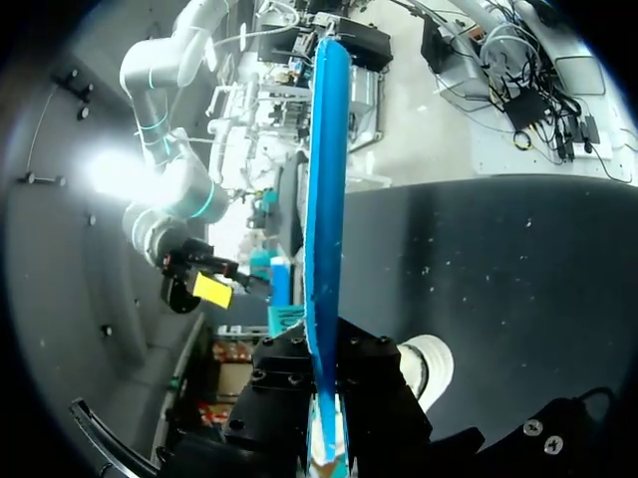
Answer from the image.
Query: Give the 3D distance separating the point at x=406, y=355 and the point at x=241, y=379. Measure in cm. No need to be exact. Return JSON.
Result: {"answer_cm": 411}
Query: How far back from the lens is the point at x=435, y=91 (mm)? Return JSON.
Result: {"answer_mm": 945}
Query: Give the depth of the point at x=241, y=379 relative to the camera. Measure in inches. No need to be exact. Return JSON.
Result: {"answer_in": 122}
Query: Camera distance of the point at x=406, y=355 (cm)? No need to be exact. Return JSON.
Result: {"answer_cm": 19}
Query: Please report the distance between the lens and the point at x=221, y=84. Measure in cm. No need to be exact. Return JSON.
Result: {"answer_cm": 400}
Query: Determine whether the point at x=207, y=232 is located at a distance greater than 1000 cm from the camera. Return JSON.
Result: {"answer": false}
